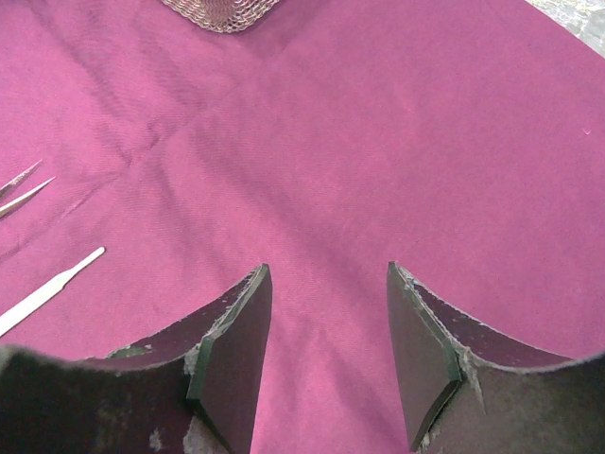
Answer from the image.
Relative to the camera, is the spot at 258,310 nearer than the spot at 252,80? yes
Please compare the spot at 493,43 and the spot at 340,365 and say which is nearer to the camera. the spot at 340,365
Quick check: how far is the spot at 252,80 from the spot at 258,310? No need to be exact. 9 inches
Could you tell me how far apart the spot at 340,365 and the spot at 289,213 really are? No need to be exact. 4 inches
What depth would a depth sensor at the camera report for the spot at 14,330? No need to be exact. 10 inches
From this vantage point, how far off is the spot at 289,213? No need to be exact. 11 inches
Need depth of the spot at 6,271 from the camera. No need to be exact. 11 inches
